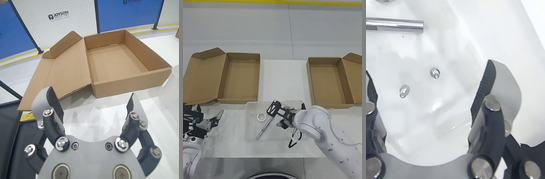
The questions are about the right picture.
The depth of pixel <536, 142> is 161 mm.
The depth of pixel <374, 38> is 160 mm.
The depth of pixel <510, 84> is 100 mm.
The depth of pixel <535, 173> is 84 mm.
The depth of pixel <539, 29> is 203 mm.
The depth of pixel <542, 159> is 150 mm.
